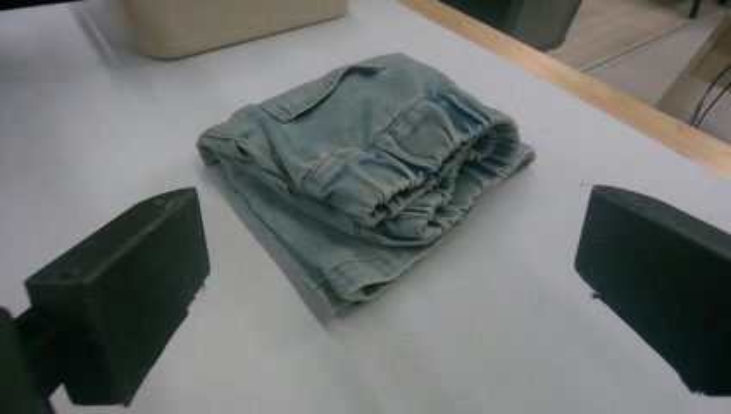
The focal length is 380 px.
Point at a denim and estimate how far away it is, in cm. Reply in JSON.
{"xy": [361, 161], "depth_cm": 22.3}
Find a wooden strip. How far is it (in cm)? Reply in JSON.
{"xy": [707, 150], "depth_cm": 37.2}
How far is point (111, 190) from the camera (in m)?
0.256
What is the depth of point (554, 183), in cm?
29.2
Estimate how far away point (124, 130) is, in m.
0.297
